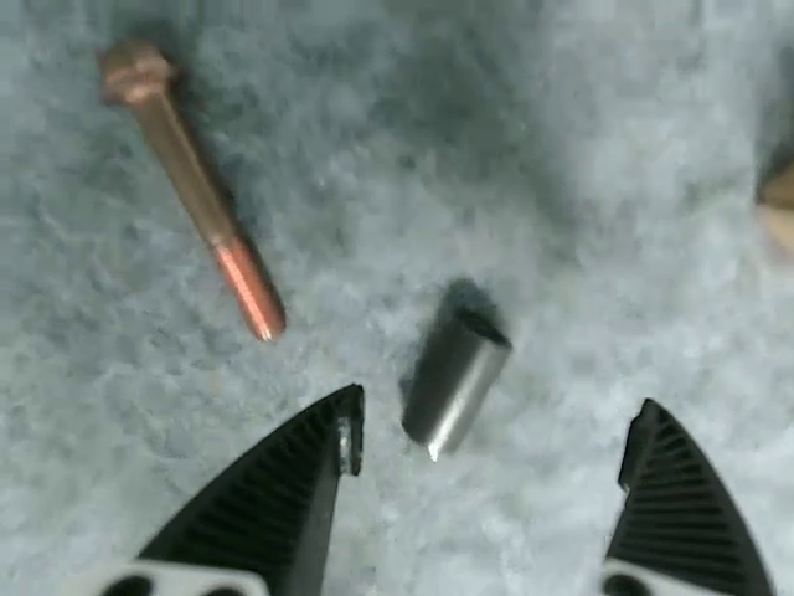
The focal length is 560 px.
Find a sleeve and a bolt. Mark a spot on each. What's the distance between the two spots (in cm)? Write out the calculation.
Sleeve: at (455, 379), depth ≈ 14.3 cm
Bolt: at (192, 186), depth ≈ 13.2 cm
Offset across the image ≈ 7.8 cm
Depth offset = 14.3 − 13.2 = 1.1 cm
Straight-line distance = √(offset across the image² + depth offset²) = √(7.8² + 1.1²) = 7.9 cm
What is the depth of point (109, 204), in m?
0.14
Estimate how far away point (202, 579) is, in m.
0.07
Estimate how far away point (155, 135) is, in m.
0.13
